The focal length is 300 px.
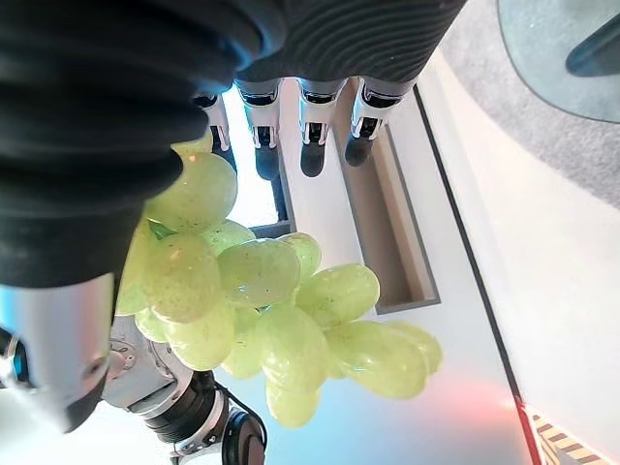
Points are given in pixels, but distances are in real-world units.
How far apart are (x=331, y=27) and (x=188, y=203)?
5.5 cm

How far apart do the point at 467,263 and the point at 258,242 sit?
1557 mm

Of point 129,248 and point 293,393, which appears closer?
point 129,248

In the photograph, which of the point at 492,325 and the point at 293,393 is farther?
the point at 492,325

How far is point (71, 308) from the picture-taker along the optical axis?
68 mm

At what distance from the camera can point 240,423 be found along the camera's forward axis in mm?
311

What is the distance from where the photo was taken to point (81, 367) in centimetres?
8.0

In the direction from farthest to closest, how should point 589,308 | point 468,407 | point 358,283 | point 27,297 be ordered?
point 468,407 → point 589,308 → point 358,283 → point 27,297

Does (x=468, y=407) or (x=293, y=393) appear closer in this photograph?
(x=293, y=393)

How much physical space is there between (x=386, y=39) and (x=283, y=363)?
0.093m

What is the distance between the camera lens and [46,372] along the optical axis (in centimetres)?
7.7

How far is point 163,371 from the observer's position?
24.1cm

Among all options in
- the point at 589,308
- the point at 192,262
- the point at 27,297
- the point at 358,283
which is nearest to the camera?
the point at 27,297

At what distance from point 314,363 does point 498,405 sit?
1.643 meters

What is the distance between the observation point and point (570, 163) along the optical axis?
90.5 cm

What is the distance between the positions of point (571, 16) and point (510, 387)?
1.403 metres

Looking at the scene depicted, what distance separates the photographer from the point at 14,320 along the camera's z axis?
0.066 metres

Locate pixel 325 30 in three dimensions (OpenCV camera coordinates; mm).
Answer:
(7, -45, 64)

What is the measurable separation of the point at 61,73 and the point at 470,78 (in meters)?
1.529

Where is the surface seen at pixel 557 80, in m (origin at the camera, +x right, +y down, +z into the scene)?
(0.478, -0.300, 0.542)

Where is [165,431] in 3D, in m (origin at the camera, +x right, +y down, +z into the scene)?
(-0.105, 0.152, 0.256)

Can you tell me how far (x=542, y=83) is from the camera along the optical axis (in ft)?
1.870

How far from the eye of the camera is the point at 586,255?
91.7 cm
